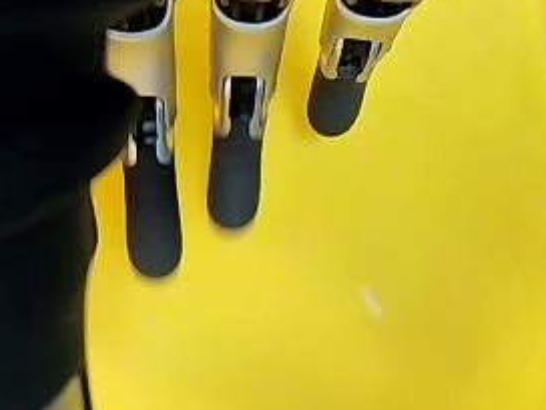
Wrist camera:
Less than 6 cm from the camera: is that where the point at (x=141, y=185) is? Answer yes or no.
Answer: No
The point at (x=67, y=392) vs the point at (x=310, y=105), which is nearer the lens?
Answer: The point at (x=67, y=392)
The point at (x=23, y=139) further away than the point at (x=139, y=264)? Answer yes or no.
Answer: No
